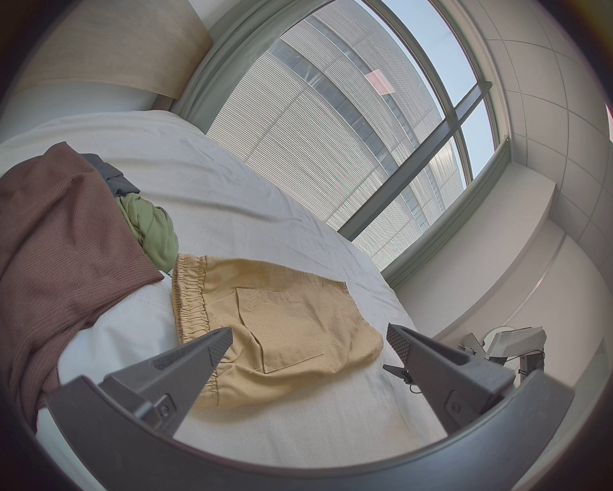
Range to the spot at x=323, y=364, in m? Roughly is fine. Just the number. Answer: 0.20
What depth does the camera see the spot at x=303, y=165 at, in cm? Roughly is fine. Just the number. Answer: 110
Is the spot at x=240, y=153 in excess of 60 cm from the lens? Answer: Yes.
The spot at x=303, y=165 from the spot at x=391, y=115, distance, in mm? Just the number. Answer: 830
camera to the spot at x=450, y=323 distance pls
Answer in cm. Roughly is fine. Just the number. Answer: 133
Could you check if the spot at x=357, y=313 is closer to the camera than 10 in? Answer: No.
